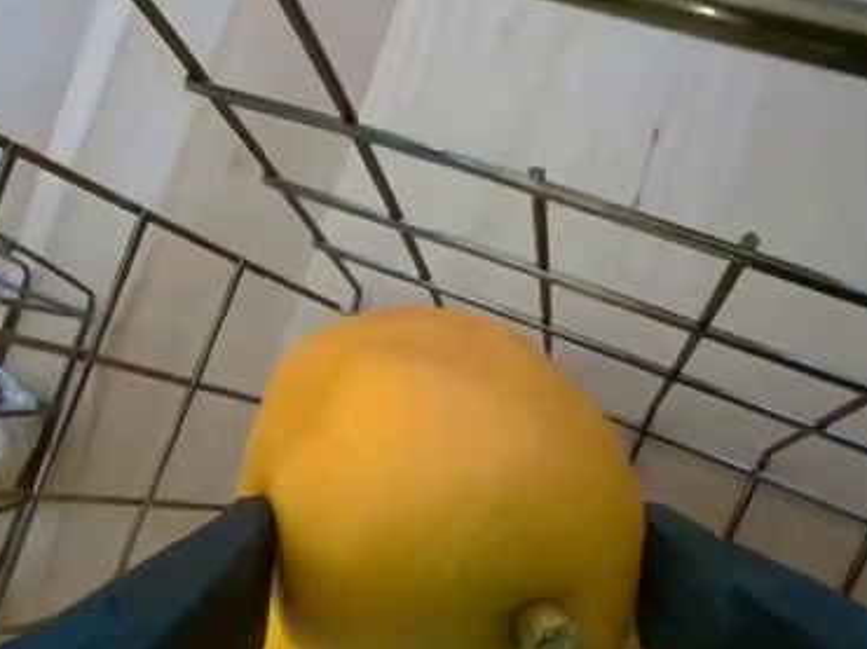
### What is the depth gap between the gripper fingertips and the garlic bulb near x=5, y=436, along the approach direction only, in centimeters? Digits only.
10.3

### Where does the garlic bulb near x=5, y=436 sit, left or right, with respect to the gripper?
left

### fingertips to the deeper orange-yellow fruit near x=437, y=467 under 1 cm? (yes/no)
No.

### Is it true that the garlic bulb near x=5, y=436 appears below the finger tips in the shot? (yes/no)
No.

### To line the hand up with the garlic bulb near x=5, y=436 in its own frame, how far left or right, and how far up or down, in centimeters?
left: 11.8 / down: 2.6

